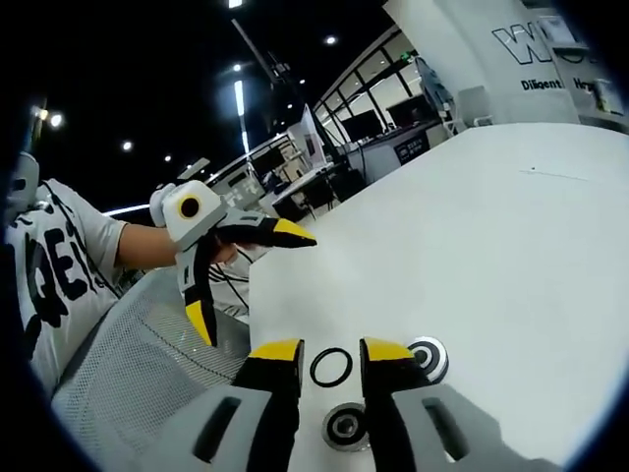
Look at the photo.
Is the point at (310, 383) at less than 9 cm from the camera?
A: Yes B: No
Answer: B
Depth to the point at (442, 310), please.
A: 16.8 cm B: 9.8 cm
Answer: A
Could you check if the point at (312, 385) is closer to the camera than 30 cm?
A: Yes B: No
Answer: A
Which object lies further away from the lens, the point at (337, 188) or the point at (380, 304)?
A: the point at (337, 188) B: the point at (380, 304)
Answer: A
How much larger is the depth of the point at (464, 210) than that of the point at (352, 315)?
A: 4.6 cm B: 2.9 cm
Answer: A
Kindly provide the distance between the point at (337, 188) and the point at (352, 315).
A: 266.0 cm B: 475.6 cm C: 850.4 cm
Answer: A
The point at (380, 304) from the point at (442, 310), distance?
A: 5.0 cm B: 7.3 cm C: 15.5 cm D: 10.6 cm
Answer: B
